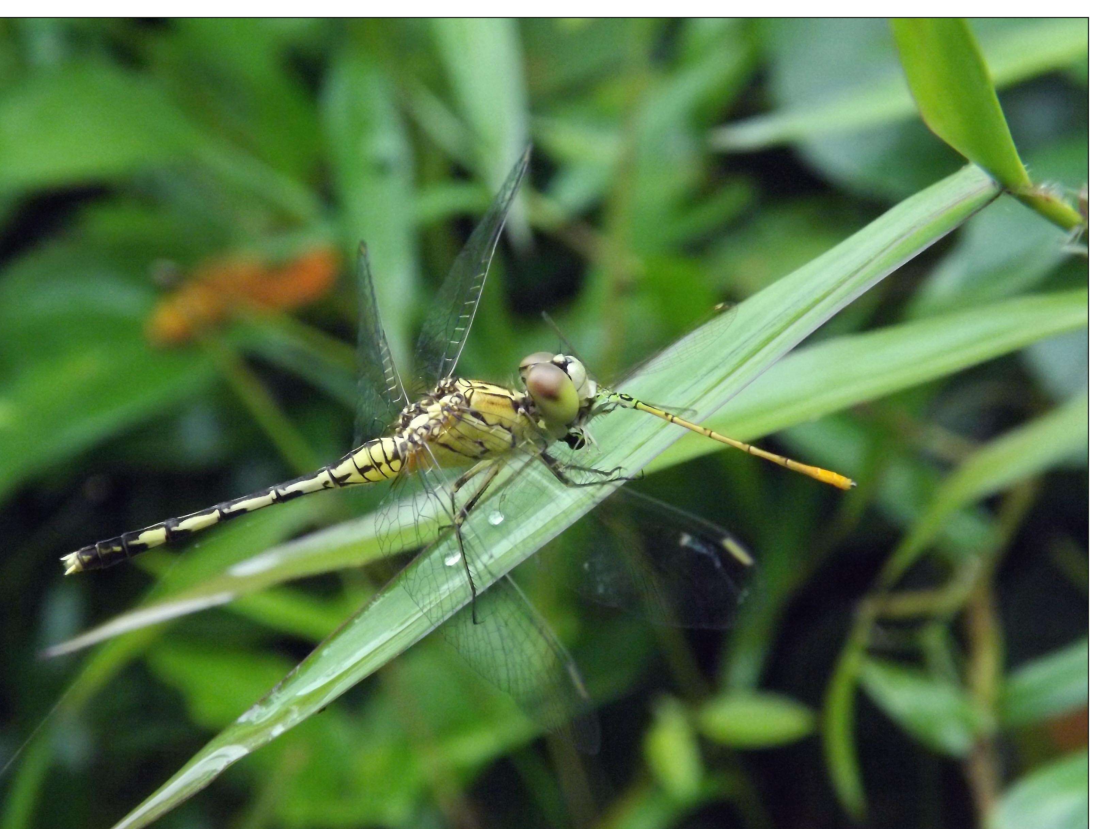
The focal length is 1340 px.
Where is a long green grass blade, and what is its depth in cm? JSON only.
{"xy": [747, 416], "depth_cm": 9.1}
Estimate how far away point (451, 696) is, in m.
0.128
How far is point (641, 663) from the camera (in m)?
0.129
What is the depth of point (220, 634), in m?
0.135
